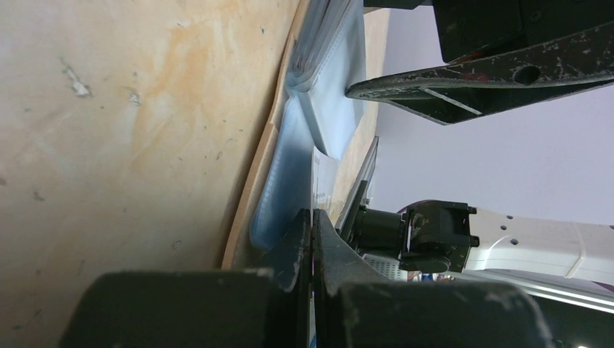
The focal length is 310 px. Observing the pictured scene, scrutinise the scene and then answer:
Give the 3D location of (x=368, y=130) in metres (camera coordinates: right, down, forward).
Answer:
(0.089, -0.069, 0.494)

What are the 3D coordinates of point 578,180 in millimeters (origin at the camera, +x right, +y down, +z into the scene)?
(525, 12, 608)

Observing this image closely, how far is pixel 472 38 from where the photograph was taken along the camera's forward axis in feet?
0.597

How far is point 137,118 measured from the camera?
65mm

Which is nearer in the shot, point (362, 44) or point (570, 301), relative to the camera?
point (362, 44)

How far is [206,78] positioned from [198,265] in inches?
2.16

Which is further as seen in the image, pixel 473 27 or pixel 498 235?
pixel 498 235

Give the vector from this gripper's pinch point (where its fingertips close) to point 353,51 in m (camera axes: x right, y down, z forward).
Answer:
(0.021, -0.082, 0.009)

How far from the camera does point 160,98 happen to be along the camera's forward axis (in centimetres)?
7.0

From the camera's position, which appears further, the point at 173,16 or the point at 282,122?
the point at 282,122

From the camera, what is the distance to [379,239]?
41.1 centimetres

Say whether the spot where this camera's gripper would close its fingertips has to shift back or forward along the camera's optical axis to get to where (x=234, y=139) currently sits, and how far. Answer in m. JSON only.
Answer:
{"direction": "back", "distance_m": 0.045}

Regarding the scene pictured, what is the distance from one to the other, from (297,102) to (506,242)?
1.102 feet

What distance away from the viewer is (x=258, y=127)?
119 millimetres

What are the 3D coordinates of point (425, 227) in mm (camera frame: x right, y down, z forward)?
(141, 66, 387)

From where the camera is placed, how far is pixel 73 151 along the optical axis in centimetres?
5.3

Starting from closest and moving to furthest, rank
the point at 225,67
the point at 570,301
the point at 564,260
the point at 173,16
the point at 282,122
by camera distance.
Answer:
the point at 173,16 → the point at 225,67 → the point at 282,122 → the point at 564,260 → the point at 570,301

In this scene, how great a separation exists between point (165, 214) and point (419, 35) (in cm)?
64.1

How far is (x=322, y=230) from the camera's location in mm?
110

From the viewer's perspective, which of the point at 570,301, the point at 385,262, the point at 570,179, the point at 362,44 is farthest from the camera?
the point at 570,301

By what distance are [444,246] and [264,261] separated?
0.335 m

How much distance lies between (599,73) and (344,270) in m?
0.131

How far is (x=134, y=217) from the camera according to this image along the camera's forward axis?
0.068 meters

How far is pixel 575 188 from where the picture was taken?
0.615 meters

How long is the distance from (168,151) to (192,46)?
0.027 metres

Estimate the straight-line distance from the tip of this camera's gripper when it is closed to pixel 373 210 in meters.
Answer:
0.304

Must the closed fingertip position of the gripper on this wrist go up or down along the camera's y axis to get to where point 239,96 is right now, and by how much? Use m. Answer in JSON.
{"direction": "up", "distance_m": 0.045}
